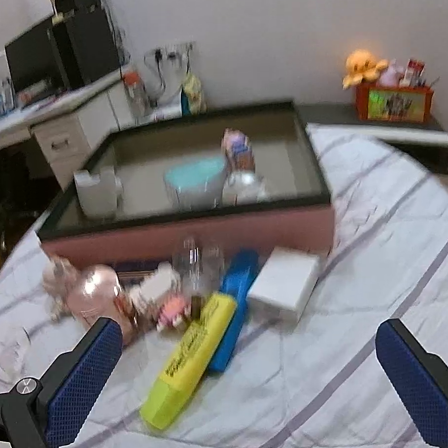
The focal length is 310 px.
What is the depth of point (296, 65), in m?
1.242
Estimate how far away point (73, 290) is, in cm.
19.7
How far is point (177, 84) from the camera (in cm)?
138.7
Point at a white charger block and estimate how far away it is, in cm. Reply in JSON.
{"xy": [281, 290], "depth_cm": 21.2}
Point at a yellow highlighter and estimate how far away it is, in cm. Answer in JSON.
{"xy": [177, 381], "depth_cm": 17.0}
